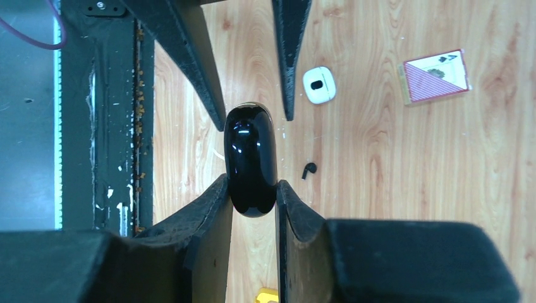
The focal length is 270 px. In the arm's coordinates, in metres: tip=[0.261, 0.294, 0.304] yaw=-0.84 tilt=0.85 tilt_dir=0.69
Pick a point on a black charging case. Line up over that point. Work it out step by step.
Black charging case: pixel (251, 148)
Where the gripper would land: (254, 182)
Gap right in the picture ≈ 0.000 m
Gap up in the picture ≈ 0.019 m
Picture right, in the arm's axes = (cos(yaw), sin(yaw)) = (cos(-0.84), sin(-0.84)) = (0.667, -0.745)
Picture up, in the arm's axes = (-sin(yaw), cos(yaw)) = (0.745, 0.667)
Move = gap right × picture right + gap up × picture up = 0.000 × (0.667, -0.745) + 0.019 × (0.745, 0.667) = (0.014, 0.013) m
Goal = tip + move = (0.261, 0.294) + (0.014, 0.013) = (0.275, 0.307) m
Distance to move = √(0.014² + 0.013²) = 0.019 m
Lined up before the move (within 0.02 m)? 0.019 < 0.02, so yes
